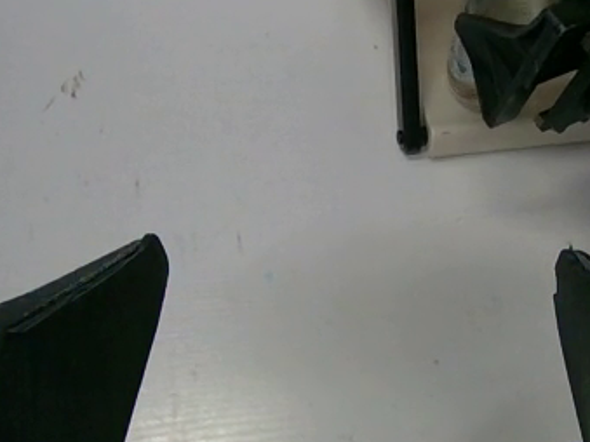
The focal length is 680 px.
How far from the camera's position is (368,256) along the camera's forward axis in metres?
0.494

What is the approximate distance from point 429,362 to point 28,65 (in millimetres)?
386

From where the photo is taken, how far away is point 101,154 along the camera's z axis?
52.9 centimetres

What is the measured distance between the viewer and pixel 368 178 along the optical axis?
0.520 meters

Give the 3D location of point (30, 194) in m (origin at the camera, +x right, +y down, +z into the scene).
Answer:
(-0.187, -0.020, 0.515)

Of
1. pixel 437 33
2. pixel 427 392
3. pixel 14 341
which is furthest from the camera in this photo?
pixel 437 33

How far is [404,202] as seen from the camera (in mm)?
512

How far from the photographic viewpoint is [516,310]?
1.564 feet

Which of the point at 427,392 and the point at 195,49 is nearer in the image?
the point at 427,392

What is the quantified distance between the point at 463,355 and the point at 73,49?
1.275 feet

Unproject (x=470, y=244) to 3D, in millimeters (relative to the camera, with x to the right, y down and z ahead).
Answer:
(131, 17, 498)

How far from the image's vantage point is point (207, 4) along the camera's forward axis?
0.590 m

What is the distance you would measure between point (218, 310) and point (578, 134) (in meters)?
0.311

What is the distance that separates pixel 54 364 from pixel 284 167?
1.385 feet

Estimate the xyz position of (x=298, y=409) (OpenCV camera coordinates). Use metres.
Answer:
(0.004, 0.121, 0.451)

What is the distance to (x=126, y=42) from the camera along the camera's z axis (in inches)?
22.53

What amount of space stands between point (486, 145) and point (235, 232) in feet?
0.666

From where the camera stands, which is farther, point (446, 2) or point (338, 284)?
point (446, 2)

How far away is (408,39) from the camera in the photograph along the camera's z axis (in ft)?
1.593

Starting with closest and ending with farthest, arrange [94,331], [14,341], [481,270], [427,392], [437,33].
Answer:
[14,341] < [94,331] < [427,392] < [481,270] < [437,33]

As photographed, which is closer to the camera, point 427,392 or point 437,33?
point 427,392

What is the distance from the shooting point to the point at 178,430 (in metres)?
0.446

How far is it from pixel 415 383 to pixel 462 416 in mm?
37
